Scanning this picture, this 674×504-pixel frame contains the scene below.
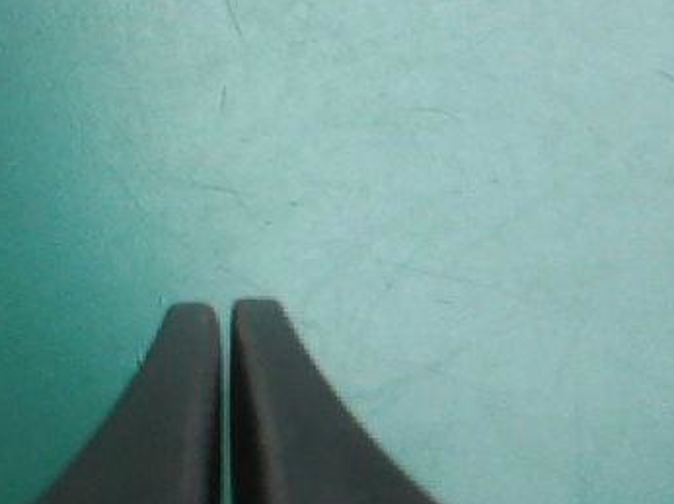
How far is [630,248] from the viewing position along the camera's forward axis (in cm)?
23.8

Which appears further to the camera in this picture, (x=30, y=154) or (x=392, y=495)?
(x=30, y=154)

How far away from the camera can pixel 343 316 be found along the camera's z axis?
0.745 ft

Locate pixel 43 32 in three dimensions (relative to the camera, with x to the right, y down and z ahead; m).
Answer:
(-0.071, -0.053, 0.226)

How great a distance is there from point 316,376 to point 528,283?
0.142m

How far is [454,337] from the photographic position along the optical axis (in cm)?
23.0

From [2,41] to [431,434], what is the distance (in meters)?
0.136

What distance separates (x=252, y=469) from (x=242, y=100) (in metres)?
0.151

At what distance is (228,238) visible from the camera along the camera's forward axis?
22.5cm

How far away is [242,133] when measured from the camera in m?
0.229

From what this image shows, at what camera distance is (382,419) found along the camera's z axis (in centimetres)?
22.5

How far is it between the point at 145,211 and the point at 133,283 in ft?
0.056

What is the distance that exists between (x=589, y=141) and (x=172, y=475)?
0.595 feet

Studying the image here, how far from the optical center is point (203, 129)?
0.228m

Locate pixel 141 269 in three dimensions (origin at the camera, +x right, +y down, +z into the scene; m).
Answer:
(-0.045, 0.004, 0.222)

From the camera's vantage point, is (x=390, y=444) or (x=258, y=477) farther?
(x=390, y=444)

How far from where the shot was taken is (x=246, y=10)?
0.233m

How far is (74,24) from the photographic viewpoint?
0.744 feet

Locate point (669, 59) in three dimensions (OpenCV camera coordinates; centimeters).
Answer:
(8.1, -4.8, 24.6)

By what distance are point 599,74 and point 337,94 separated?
64 mm

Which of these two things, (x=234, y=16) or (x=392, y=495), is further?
(x=234, y=16)
